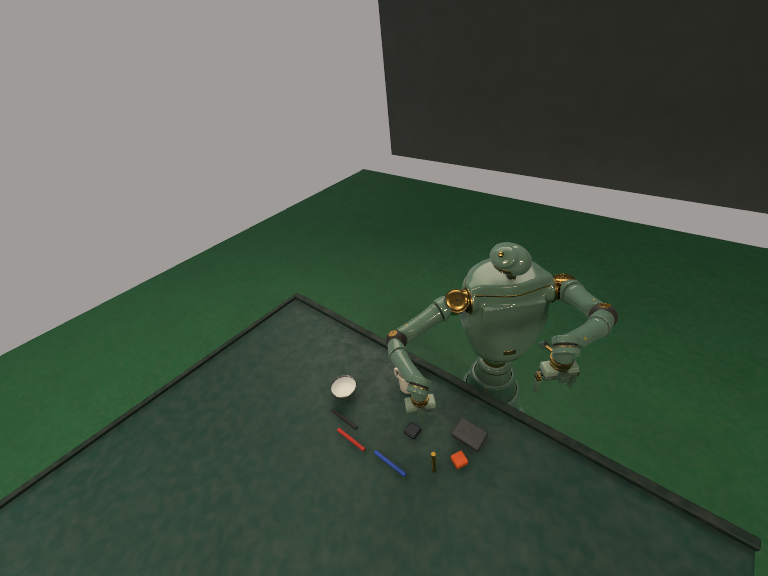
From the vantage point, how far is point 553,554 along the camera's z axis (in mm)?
1097

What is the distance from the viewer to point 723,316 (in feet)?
9.669

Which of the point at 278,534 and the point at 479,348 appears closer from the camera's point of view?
the point at 278,534

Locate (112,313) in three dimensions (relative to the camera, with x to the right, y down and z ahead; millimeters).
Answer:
(-2995, 281, 3872)

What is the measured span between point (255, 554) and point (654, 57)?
567.1 cm

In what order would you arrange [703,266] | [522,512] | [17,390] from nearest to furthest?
[522,512]
[17,390]
[703,266]

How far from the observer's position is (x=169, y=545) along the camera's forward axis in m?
1.227

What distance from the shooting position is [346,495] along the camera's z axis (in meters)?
1.294

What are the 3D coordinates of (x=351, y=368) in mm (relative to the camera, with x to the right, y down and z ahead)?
(-163, 403, 1756)

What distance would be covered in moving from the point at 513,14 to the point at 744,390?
4.854 m

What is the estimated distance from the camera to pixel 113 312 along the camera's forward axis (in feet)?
12.745

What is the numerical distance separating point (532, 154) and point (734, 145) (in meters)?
2.236

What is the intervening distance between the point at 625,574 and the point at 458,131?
6.031 meters

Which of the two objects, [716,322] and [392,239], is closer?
[716,322]

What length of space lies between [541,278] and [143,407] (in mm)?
1944

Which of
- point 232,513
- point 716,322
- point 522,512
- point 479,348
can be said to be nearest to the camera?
point 522,512

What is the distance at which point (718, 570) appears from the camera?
1.028 m

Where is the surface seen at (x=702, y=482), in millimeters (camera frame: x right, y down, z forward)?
(1826, 1115, 2013)

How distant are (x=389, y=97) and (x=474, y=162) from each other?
6.580ft

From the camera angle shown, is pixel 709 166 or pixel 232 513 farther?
pixel 709 166

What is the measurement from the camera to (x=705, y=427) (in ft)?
7.387

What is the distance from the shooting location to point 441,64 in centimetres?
551.0

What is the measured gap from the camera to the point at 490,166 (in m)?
5.901
